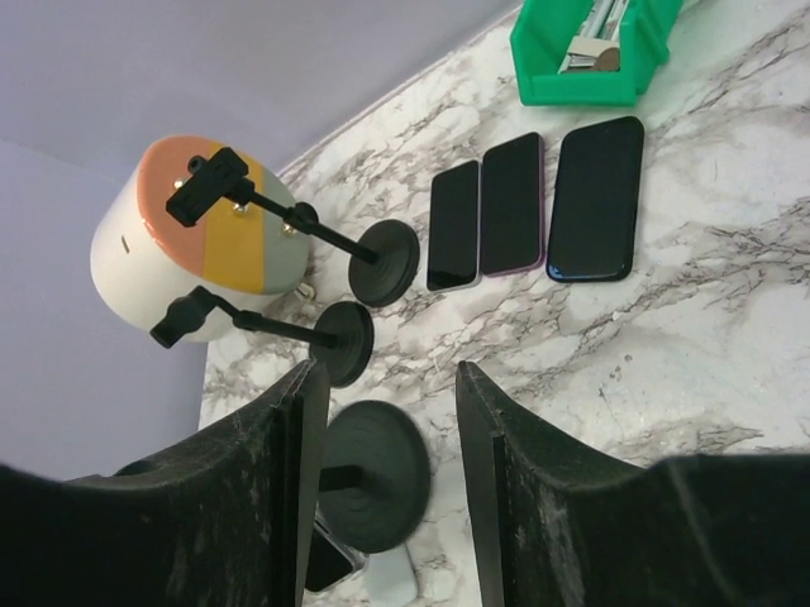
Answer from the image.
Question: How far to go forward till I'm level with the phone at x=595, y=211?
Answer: 26.5cm

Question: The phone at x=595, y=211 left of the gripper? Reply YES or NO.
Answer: NO

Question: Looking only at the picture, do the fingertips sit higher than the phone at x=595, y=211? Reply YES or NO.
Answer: NO

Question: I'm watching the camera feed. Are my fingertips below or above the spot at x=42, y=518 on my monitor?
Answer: above

